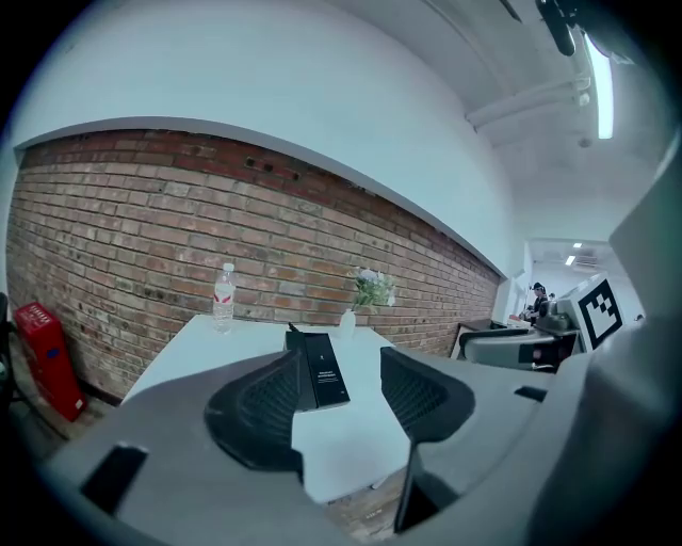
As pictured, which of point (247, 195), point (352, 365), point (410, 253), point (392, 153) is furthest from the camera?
point (410, 253)

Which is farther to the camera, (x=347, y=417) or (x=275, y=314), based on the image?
(x=275, y=314)

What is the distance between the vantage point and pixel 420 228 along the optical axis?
37.95 inches

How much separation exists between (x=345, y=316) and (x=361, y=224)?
44.4 cm

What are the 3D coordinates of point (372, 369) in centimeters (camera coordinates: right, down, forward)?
(9.7, 31.3, 46.9)

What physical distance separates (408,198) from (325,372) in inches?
30.93

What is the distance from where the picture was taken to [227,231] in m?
0.529

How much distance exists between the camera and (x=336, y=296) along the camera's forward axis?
75.4 centimetres

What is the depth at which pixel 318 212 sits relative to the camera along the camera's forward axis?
676 mm

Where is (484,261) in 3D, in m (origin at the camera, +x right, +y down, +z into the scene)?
(1.529, -0.113, 1.408)

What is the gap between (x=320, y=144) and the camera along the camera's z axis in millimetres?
502

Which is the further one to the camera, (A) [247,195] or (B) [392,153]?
(B) [392,153]

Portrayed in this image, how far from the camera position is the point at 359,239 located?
0.778m

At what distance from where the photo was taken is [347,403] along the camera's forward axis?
29.6 centimetres

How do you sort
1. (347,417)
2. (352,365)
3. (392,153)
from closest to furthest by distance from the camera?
(347,417) → (352,365) → (392,153)

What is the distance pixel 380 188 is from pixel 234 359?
0.834 m

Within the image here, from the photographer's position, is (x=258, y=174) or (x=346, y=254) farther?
(x=346, y=254)

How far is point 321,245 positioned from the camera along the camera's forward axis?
0.698 meters

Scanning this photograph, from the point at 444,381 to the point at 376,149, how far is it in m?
0.816

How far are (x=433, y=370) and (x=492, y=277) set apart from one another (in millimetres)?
2676

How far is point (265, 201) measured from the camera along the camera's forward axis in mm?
578

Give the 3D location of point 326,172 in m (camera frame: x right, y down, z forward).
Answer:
(-0.072, -0.459, 0.668)

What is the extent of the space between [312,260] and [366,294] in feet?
0.882
